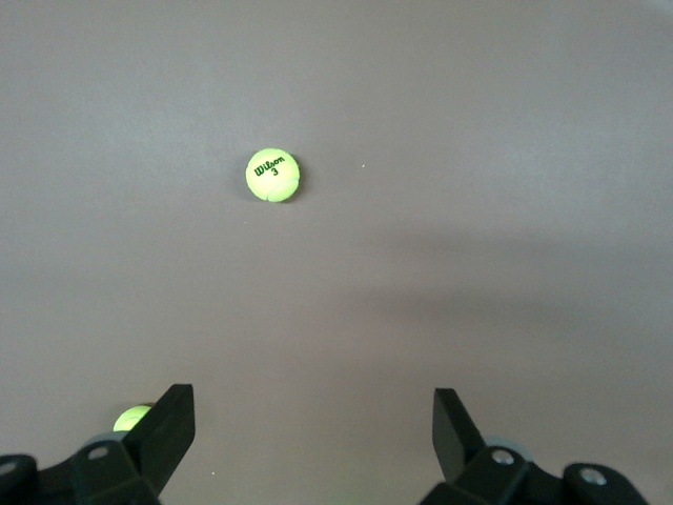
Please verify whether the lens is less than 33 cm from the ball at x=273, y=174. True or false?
false
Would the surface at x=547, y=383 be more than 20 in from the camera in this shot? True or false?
true
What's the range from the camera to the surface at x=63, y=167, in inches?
22.0 in
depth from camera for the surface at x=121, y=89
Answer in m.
0.543 m
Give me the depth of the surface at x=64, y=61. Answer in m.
0.535 m
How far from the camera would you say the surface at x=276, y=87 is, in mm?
548 mm
